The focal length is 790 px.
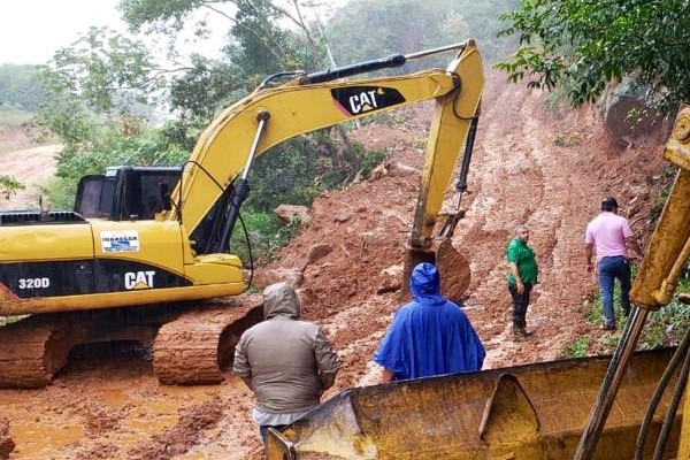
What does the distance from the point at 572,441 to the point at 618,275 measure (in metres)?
4.91

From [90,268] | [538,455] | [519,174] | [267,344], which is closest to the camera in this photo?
[538,455]

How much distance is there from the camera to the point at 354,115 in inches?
381

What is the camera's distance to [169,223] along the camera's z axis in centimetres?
866

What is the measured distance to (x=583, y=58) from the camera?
22.8 ft

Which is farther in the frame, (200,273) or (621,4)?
(200,273)

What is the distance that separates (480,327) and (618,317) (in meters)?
1.63

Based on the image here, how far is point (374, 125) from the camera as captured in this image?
27016mm

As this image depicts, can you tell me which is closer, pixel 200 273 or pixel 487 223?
pixel 200 273

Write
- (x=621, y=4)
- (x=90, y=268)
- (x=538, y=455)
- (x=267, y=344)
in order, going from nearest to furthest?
(x=538, y=455) → (x=267, y=344) → (x=621, y=4) → (x=90, y=268)

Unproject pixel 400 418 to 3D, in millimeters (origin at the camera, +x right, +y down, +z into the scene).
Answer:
(262, 885, 3701)

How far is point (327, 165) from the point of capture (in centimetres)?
2100

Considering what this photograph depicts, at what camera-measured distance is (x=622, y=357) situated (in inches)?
108

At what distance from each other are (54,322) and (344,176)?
1263 cm

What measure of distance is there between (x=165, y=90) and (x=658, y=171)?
42.5 ft

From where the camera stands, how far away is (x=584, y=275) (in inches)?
453

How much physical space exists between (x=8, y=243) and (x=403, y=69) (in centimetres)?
3442

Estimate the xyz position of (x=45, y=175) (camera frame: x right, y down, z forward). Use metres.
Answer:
(-11.30, -2.06, 29.66)

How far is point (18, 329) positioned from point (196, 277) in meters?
1.98

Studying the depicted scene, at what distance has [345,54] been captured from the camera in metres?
40.8

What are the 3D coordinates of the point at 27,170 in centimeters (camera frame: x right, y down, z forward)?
(-1267, -236, 3133)

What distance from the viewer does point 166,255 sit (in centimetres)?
852

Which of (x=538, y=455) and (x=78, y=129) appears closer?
(x=538, y=455)
